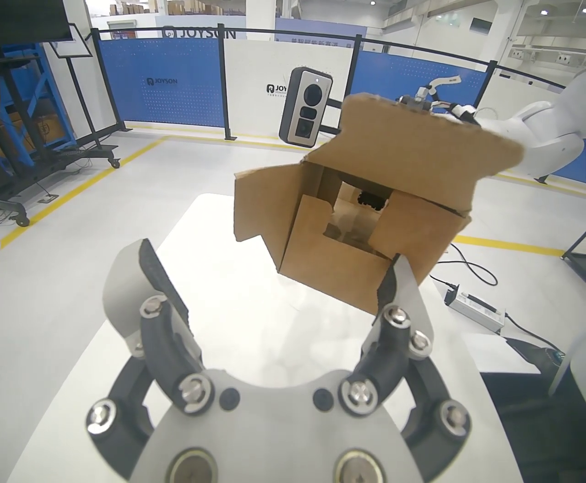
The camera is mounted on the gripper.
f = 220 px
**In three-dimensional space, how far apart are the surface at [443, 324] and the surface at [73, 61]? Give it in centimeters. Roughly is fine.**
Straight line: 371 centimeters.

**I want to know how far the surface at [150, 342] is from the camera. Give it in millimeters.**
Its depth is about 69 millimeters.

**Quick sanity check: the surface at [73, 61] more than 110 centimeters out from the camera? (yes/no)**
yes

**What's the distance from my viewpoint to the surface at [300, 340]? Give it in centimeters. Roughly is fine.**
34 centimeters.

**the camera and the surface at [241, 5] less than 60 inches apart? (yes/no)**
no

